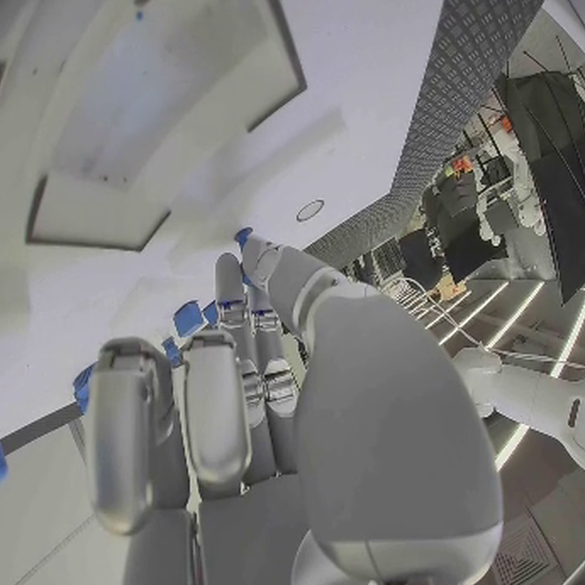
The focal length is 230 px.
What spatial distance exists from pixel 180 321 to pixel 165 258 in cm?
7.5

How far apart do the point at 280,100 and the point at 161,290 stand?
0.420 feet

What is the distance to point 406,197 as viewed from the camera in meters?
0.295

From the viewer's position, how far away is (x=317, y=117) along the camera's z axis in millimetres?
90

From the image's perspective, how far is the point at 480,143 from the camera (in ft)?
5.143

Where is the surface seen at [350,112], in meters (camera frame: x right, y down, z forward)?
(0.025, -0.070, 0.097)

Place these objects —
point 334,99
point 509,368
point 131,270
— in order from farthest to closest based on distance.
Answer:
point 509,368 > point 131,270 > point 334,99

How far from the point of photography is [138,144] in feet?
0.144

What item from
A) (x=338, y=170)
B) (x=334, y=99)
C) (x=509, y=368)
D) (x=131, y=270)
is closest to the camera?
(x=334, y=99)

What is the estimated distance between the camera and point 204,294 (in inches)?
7.35

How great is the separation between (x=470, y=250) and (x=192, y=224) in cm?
316.2

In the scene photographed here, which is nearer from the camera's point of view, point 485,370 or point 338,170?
point 338,170

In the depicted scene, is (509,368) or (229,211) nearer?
(229,211)

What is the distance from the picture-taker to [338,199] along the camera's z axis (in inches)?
7.14

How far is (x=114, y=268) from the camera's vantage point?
9.5 cm

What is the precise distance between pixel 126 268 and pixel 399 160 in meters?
0.206

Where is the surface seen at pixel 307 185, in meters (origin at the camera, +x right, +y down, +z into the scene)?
(0.009, -0.052, 0.136)

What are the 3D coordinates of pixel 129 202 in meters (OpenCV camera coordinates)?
(-0.045, -0.021, 0.054)

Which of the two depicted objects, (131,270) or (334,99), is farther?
(131,270)

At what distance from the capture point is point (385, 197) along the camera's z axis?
25.1 cm

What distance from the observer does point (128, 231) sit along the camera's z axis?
0.061 meters

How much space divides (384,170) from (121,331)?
0.233 m
